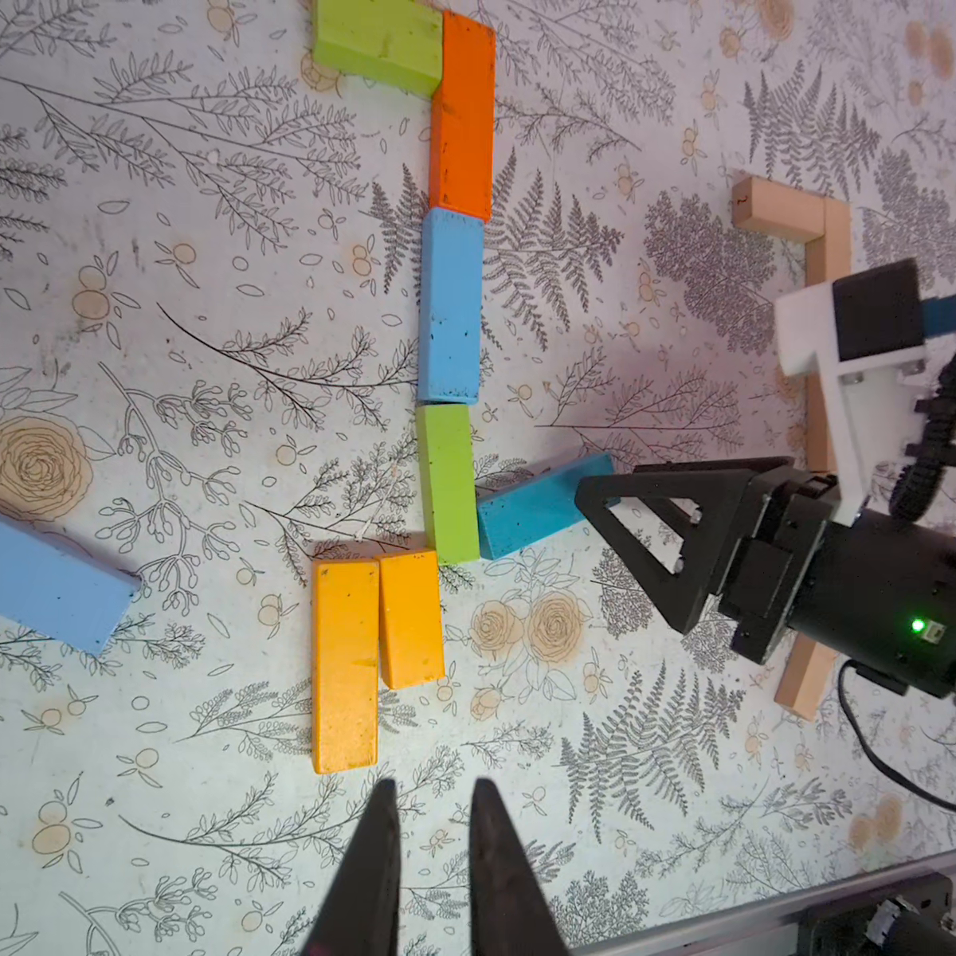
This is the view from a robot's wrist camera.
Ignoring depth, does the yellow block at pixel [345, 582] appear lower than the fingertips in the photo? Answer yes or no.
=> no
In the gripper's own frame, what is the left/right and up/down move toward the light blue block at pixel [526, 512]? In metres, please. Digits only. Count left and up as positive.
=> (-0.045, -0.046)
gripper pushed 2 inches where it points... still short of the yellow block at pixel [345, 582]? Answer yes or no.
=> yes
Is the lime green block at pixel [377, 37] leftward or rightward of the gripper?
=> left
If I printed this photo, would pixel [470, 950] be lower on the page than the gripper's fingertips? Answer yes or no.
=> yes
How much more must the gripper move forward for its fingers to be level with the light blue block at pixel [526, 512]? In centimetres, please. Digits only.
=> 18.4
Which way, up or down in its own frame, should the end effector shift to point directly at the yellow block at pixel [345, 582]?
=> down
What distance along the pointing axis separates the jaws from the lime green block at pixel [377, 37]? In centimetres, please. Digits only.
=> 24.4
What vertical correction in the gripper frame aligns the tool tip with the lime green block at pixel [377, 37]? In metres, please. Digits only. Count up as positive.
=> 0.153
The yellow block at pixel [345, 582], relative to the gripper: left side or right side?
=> left
